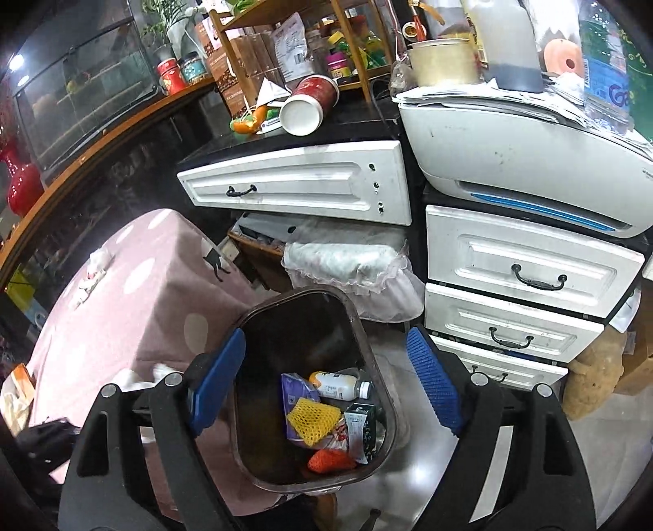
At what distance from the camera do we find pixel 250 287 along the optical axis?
0.48m

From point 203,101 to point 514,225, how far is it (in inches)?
55.29

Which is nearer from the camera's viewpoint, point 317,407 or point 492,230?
point 492,230

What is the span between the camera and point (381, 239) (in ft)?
1.66

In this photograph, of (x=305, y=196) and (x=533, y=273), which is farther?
(x=305, y=196)

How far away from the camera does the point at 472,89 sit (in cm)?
19.2

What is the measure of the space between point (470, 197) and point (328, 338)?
1.177ft

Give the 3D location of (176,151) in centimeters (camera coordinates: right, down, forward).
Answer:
(-94.8, -70.8, 125.4)

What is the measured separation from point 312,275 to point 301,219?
216 millimetres

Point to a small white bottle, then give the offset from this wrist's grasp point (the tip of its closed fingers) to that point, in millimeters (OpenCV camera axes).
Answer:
(341, 385), offset (28, 230, 378)

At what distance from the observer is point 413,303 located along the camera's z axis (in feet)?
1.66

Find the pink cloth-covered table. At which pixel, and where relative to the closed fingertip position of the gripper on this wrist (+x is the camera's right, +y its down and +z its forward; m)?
(135, 294), offset (-0.252, 0.003, 0.126)

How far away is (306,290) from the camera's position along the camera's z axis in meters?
0.40

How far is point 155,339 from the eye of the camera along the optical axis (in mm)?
206

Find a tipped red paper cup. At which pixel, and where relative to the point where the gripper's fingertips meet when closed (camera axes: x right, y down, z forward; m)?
(310,108), offset (-0.026, -0.258, 0.181)

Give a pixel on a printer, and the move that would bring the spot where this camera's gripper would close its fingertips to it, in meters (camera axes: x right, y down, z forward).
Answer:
[510,155], offset (0.198, -0.155, 0.072)

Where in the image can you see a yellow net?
[312, 419]

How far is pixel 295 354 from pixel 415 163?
42.3 cm

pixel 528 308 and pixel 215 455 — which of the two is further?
pixel 528 308

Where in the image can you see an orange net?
(329, 460)

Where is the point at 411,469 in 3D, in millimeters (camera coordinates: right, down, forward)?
(244, 602, 521)

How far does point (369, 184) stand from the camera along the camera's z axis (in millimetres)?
377

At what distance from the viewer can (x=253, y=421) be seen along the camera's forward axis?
310 millimetres
